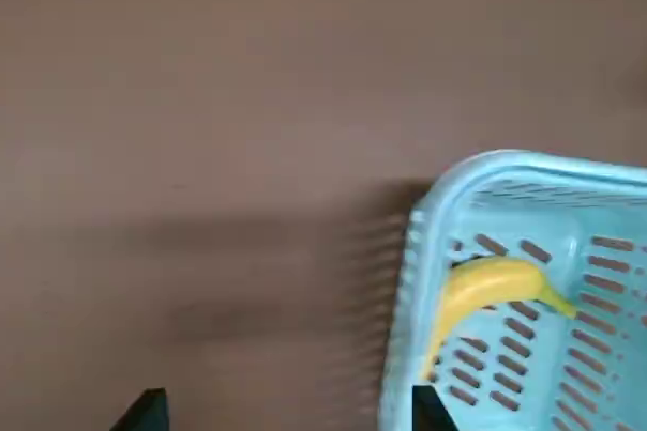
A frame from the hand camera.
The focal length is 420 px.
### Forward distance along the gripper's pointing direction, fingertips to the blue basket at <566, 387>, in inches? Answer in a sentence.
Along the tool axis, the blue basket at <566, 387> sits beyond the tool tip by 7.9 inches.

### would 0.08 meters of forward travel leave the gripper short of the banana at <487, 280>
yes

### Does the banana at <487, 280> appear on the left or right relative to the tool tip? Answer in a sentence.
Measured against the claw, the banana at <487, 280> lies right.

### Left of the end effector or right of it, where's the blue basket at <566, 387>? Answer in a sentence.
To grasp the blue basket at <566, 387>, the jaws have to slide right.

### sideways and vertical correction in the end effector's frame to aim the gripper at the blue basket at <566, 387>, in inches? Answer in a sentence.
The in-plane displacement from the gripper axis to the blue basket at <566, 387> amounts to 9.1 inches right and 3.8 inches down.

